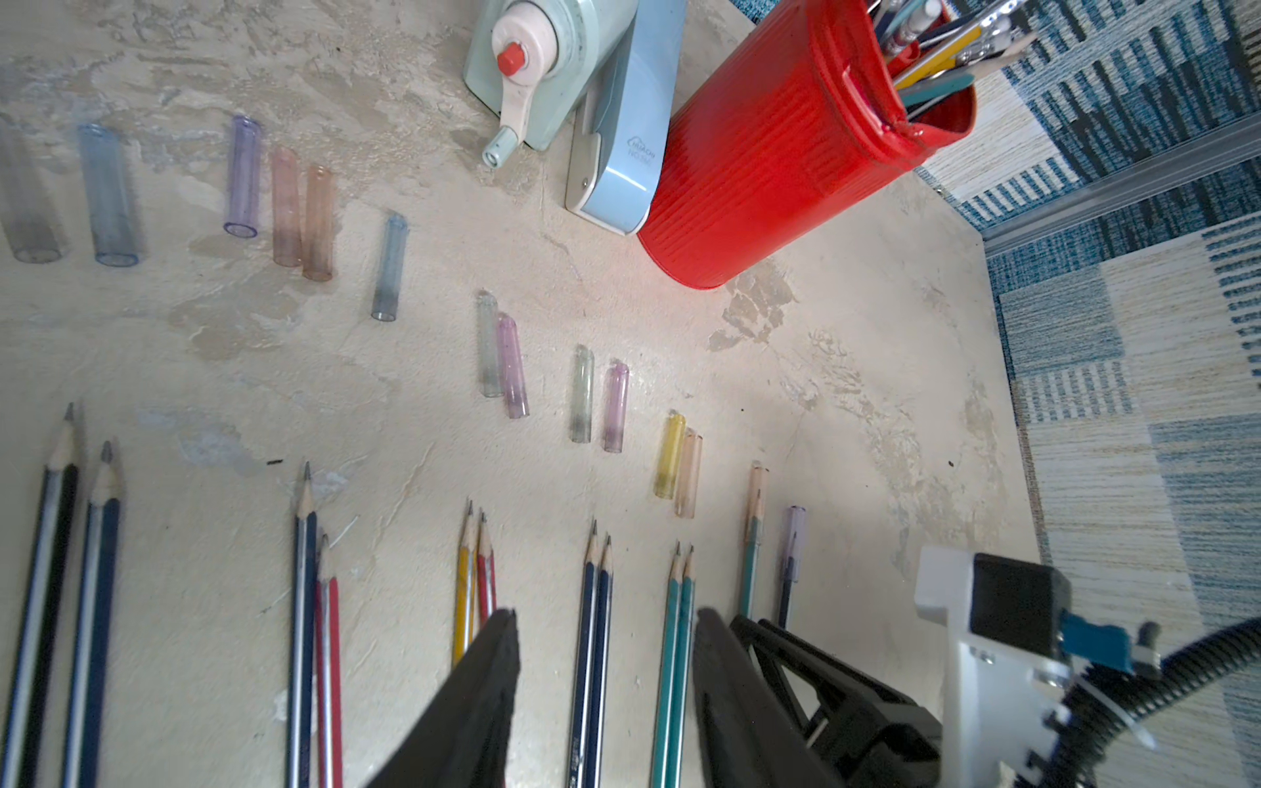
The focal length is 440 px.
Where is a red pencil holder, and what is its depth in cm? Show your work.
Position in the image: (795, 135)
Edges: (735, 50), (837, 214)
Apparent span = sqrt((837 - 735)**2 + (214 - 50)**2) = 193 px
True span ~ 9.3 cm
Depth = focal length * true span / apparent span = 440 * 9.3 / 193 = 21.2 cm
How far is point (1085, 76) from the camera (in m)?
0.501
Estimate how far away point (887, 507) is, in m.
0.385
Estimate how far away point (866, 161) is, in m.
0.194
